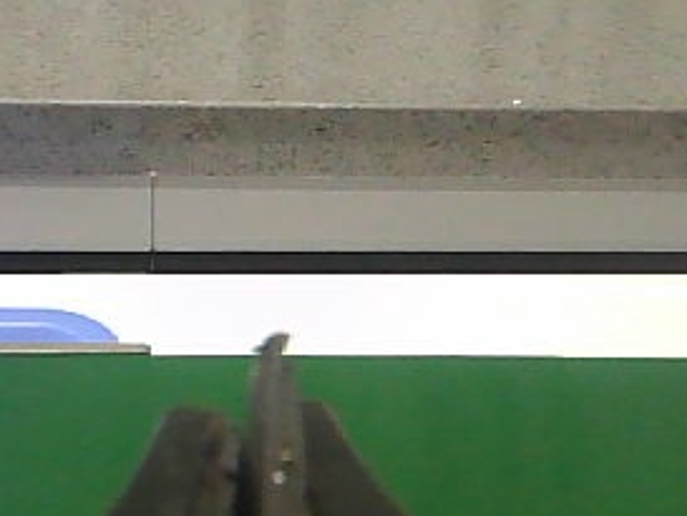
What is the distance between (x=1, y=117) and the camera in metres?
0.570

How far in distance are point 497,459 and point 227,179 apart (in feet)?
0.804

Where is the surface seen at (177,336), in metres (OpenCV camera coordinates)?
(-0.078, 0.037, 0.578)

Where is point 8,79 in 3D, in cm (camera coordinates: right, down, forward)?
(-16.3, -8.7, 59.0)

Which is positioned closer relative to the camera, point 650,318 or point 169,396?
point 169,396

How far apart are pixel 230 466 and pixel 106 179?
503 millimetres

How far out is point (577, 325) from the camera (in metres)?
0.607

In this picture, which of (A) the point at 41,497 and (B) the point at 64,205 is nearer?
(A) the point at 41,497

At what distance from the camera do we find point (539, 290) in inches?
24.92

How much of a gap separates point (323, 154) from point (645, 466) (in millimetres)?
246

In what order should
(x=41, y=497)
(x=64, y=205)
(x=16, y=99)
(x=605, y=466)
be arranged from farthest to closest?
(x=64, y=205), (x=16, y=99), (x=605, y=466), (x=41, y=497)

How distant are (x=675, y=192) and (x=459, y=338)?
0.140 metres

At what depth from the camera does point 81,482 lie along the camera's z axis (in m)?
0.382

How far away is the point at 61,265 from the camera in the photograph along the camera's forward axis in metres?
0.624

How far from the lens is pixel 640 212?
641 mm

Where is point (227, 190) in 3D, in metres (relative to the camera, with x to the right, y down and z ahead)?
(-0.057, -0.034, 0.609)

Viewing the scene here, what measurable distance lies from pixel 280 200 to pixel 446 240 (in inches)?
3.49

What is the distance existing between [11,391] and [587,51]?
0.381 meters

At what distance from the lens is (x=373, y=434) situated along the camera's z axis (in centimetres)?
41.4

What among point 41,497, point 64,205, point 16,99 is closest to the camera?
point 41,497

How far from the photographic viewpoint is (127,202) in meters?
0.609

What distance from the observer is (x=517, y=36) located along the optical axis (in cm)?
68.1

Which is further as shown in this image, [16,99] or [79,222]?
[79,222]
